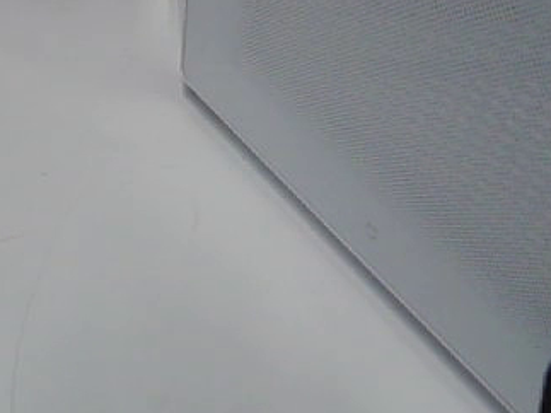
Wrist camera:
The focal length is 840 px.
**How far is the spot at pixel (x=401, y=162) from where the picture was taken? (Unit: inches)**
approx. 15.8 in

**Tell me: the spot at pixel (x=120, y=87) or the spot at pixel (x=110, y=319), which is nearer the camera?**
the spot at pixel (x=110, y=319)

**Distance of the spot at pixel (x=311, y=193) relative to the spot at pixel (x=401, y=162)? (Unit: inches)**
approx. 3.3 in

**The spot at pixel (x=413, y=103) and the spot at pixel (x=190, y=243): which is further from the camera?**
the spot at pixel (x=190, y=243)

